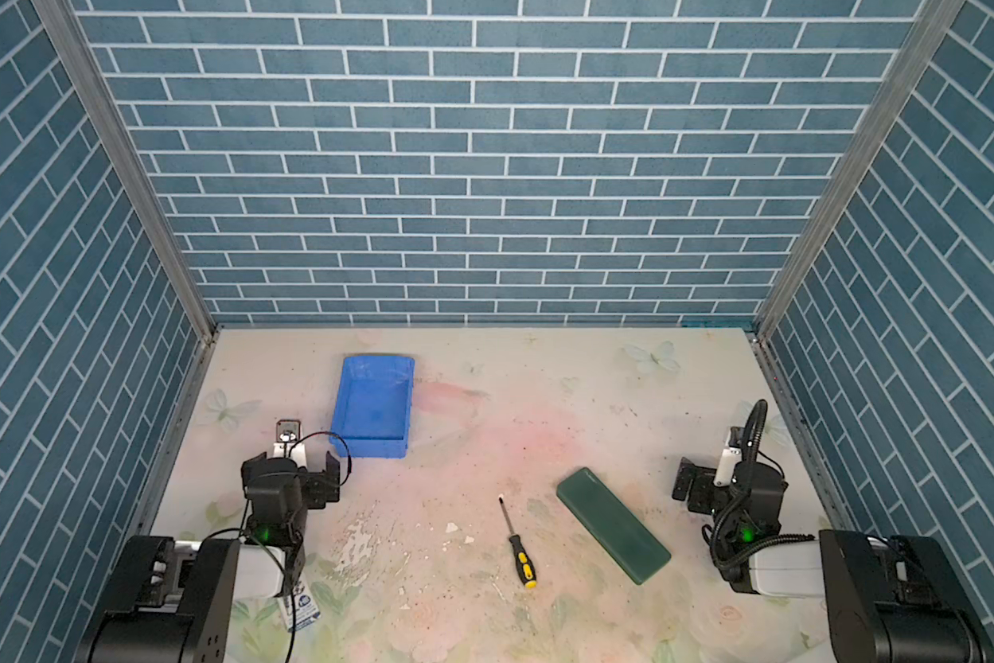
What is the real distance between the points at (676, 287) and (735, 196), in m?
0.216
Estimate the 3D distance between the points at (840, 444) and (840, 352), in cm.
16.3
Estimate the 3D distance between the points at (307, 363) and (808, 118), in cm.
97.2
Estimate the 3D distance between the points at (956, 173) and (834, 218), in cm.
25.3
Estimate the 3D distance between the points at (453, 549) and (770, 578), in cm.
45.2
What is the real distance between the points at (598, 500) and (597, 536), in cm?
6.3
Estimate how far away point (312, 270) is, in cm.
116.5
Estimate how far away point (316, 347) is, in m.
1.203
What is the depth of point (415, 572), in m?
0.904
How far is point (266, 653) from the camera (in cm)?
83.5
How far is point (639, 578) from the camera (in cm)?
88.5
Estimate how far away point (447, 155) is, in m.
0.966
